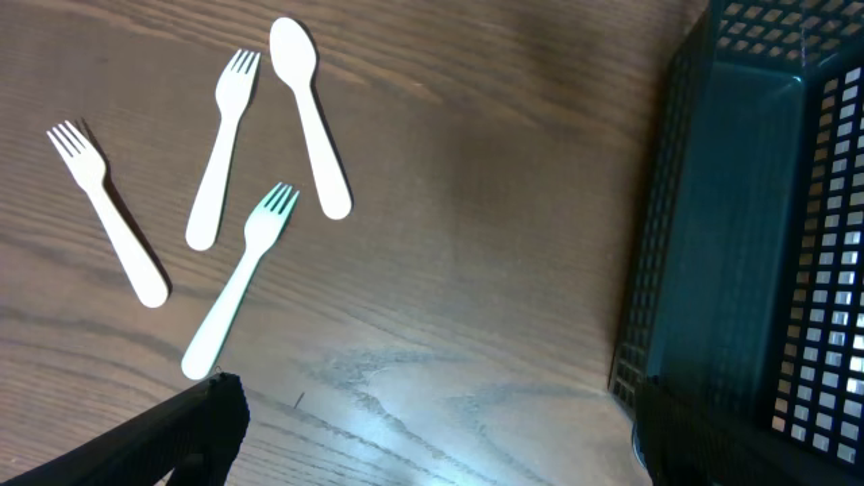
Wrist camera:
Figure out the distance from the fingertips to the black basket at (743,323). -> 12.1 inches
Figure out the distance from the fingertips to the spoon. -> 12.7 inches
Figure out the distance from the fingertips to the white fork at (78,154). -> 15.2 inches
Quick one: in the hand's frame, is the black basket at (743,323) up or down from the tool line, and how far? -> down: 4.5 inches
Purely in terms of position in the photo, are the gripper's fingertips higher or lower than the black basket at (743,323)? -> lower
